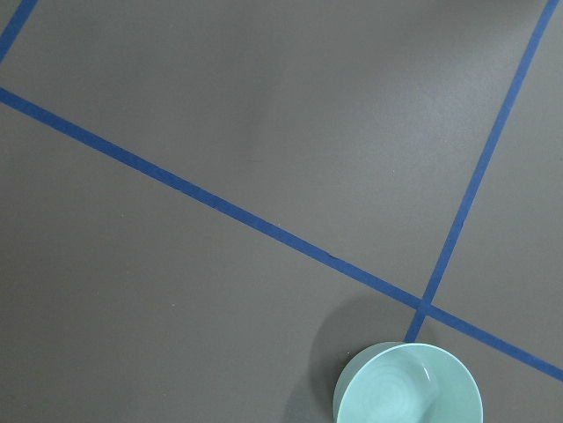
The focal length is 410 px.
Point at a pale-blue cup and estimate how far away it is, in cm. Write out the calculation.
Pixel: (396, 382)
Edges: (337, 382), (475, 382)
Size in the image = 475 - 337 = 138 px
Physical size ~ 10.6 cm
Depth = focal length * physical size / size in the image = 410 * 10.6 / 138 = 31.5 cm
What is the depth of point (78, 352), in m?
0.312
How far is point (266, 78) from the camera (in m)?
0.343
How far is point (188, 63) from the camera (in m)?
0.333
